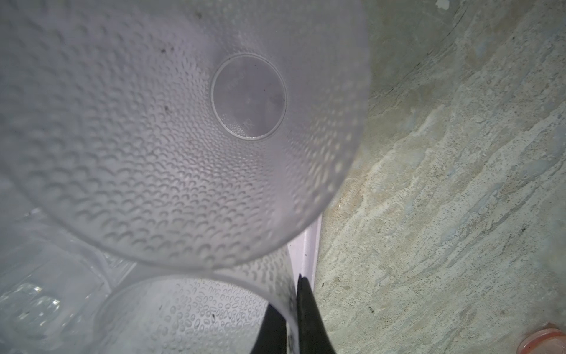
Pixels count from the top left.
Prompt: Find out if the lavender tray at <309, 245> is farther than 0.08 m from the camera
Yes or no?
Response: Yes

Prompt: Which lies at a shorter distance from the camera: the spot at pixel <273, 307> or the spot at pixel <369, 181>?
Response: The spot at pixel <273, 307>

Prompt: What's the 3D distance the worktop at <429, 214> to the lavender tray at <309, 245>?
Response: 0.103 m

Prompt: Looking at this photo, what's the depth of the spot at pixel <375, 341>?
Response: 0.211 m

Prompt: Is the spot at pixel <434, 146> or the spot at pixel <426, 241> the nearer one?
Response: The spot at pixel <434, 146>

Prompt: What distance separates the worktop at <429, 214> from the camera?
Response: 0.166 m

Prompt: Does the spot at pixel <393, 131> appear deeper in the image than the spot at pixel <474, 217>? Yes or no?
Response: No

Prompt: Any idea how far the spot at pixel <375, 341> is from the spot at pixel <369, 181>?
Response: 0.173 m

